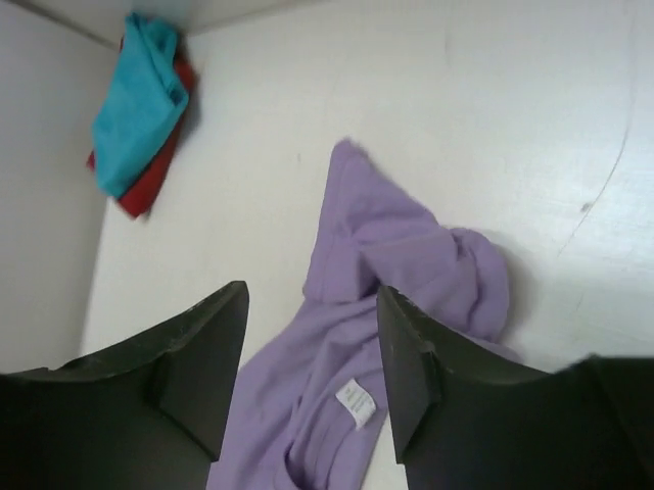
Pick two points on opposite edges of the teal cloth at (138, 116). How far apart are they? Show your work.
Actual size ~ 26.8 cm
Endpoints: (114, 196), (168, 24)
Size in the image = sqrt((168 - 114)**2 + (196 - 24)**2) = 180 px
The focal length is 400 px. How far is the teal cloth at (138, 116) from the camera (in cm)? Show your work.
Distance = focal length * actual size / size in the image = 400 * 26.8 / 180 = 59.6 cm
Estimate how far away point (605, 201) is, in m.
0.241
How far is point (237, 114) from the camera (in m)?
0.508
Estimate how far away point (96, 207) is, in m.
0.756
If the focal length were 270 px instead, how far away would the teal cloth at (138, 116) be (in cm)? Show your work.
Distance = focal length * actual size / size in the image = 270 * 26.8 / 180 = 40.2 cm
